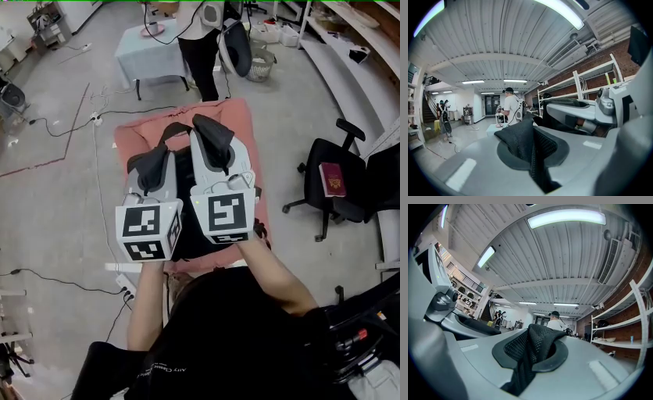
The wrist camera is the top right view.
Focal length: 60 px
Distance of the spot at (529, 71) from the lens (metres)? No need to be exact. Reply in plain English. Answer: The z-distance from the camera to the spot at (529, 71) is 2.82m.
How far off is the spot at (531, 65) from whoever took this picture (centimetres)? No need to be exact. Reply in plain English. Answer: Seen from the camera, the spot at (531, 65) lies at a depth of 232cm.
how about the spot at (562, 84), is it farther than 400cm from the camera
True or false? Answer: false
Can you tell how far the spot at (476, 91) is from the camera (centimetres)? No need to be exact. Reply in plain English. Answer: The z-distance from the camera to the spot at (476, 91) is 396cm.
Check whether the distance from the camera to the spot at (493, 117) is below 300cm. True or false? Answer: false
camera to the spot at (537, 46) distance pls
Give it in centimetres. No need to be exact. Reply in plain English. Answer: In camera coordinates, the spot at (537, 46) has a depth of 141cm.
